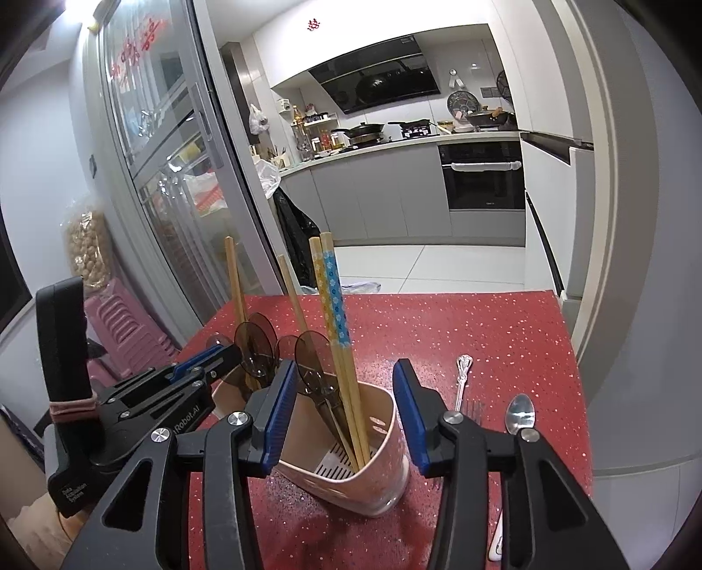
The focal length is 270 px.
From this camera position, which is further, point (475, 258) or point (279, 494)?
point (475, 258)

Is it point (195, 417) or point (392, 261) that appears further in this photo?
point (392, 261)

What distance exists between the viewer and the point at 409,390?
0.098 metres

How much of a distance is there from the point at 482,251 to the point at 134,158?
6.485ft

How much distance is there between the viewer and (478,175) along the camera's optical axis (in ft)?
4.651

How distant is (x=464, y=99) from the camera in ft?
4.806

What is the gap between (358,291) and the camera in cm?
113.5

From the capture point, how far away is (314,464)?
0.790ft

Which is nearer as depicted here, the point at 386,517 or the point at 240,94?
the point at 386,517

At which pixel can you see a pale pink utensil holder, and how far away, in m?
(386, 465), 0.152 m

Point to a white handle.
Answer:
(498, 537)

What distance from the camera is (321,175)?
1.990 metres

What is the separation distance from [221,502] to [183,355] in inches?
23.44

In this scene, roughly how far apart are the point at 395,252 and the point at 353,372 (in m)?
1.849

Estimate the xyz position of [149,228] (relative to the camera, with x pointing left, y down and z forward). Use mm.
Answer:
(792, -292, 863)

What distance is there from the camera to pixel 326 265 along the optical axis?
18.6cm

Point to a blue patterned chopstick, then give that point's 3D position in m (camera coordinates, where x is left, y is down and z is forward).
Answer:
(336, 303), at (0.005, 0.002, 0.185)

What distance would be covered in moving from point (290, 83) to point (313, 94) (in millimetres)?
272

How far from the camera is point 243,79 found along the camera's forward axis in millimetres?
1731

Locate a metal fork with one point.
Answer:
[474, 414]

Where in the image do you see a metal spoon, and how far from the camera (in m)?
(520, 412), 0.226 m

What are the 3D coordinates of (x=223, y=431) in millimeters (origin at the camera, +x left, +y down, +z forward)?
(38, 42, 72)
